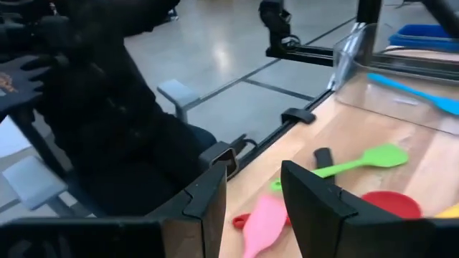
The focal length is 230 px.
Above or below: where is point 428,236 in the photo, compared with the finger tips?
Below

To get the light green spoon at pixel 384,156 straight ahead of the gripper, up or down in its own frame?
Down

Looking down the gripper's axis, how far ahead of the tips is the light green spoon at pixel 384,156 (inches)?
Approx. 7.6 inches

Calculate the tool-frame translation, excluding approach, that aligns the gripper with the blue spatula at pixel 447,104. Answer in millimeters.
Right by 312 millimeters / down by 28 millimeters

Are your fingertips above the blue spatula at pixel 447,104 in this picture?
No

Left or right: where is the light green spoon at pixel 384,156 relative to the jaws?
Right

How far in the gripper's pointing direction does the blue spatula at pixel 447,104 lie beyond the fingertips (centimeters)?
Approx. 23.7 centimeters

